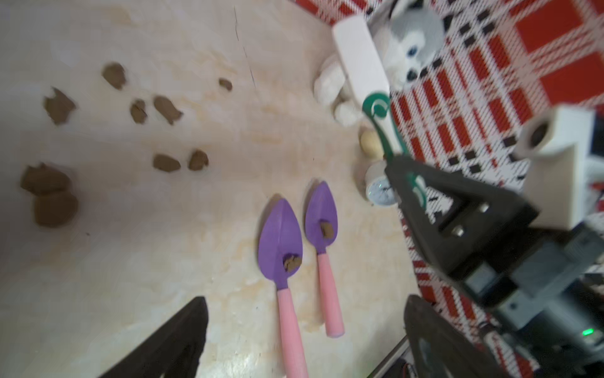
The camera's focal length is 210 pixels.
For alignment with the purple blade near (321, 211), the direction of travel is right.
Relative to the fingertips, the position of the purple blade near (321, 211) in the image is higher.
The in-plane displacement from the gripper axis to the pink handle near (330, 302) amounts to 1.4 inches to the right and 7.0 inches down.
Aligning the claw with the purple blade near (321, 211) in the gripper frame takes 1.1 inches to the right and 4.2 inches down.
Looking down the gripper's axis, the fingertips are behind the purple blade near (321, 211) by 9.3 inches.
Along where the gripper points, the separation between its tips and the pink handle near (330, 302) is 5.2 inches.
